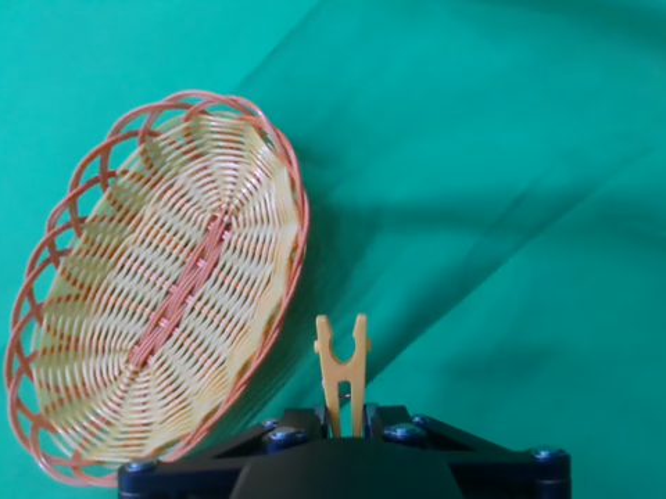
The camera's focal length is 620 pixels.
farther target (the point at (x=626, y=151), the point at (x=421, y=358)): The point at (x=421, y=358)
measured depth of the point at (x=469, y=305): 28.3 centimetres
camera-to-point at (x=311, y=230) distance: 31.8 centimetres
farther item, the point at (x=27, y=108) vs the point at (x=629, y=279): The point at (x=27, y=108)
